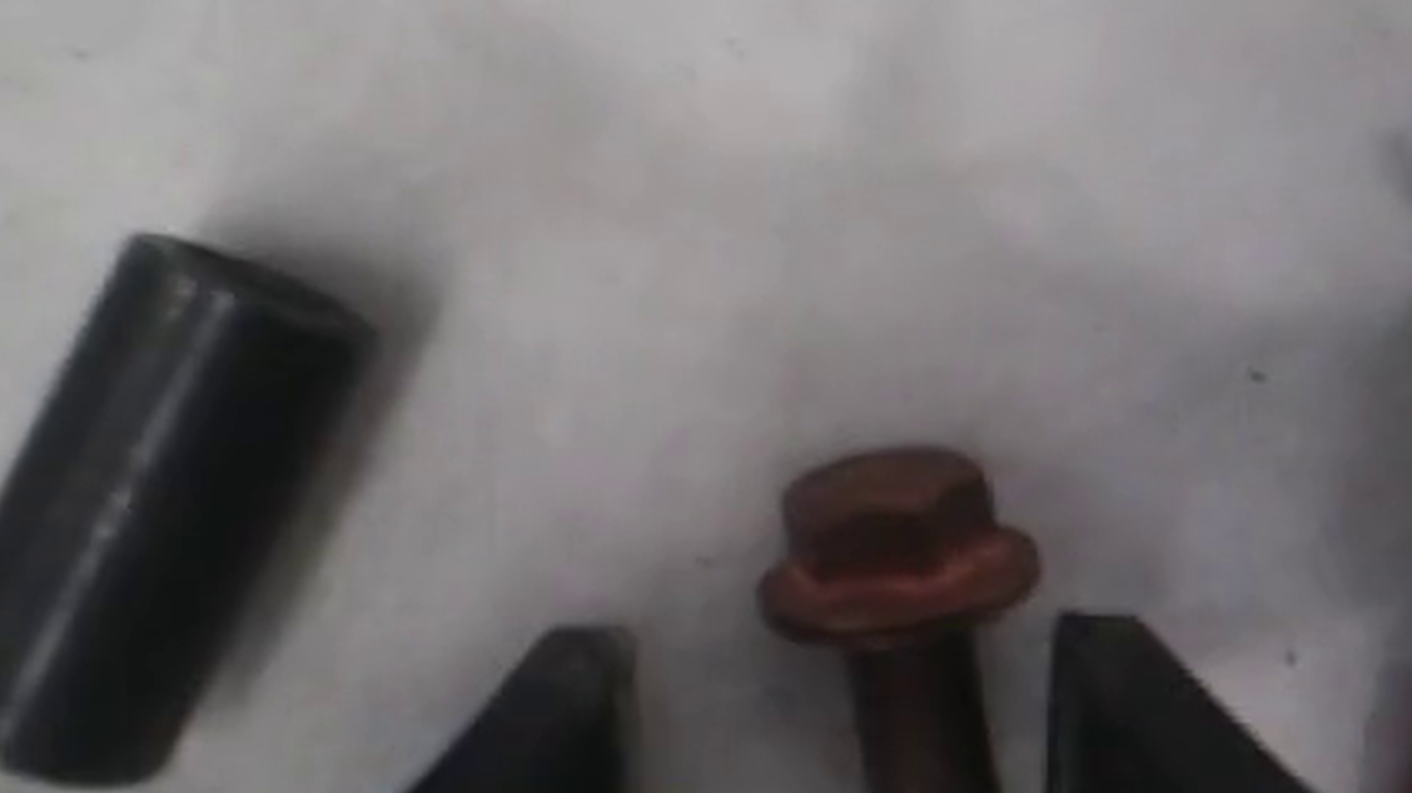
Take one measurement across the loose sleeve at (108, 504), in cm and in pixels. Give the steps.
True size ≈ 1.7 cm
Opposite edges: (18, 458), (263, 582)
Size in the image = √((263 − 18)² + (582 − 458)²) = 275 px
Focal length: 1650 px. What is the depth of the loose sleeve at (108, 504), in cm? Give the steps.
Distance from the camera = focal length × true size ÷ size in the image = 1650 × 1.7 ÷ 275 = 10.2 cm
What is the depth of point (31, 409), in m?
0.114
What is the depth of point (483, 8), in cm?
11.8
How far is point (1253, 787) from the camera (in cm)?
8.9
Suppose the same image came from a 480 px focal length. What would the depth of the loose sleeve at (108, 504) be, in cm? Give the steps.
Distance from the camera = focal length × true size ÷ size in the image = 480 × 1.7 ÷ 275 = 3.0 cm
